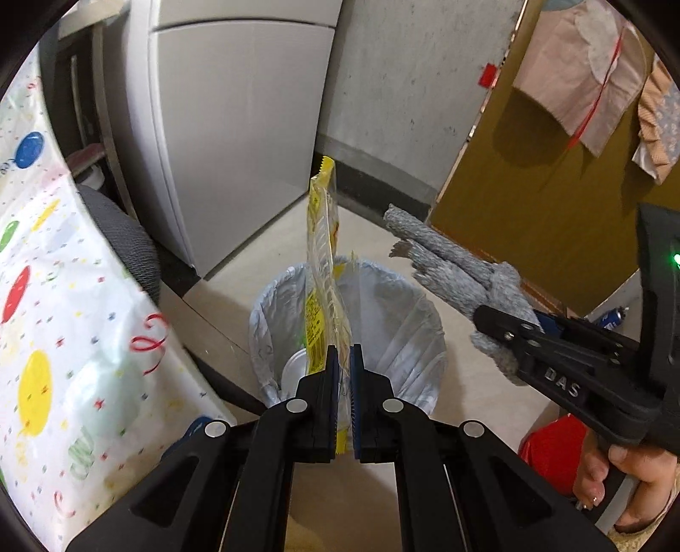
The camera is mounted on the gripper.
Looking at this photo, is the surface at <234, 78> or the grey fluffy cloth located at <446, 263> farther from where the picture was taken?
The surface at <234, 78>.

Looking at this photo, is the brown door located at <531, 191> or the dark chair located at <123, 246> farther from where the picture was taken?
The brown door.

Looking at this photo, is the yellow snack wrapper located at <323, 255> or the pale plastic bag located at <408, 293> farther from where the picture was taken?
The pale plastic bag.

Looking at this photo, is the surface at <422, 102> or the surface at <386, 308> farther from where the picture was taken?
The surface at <422, 102>.

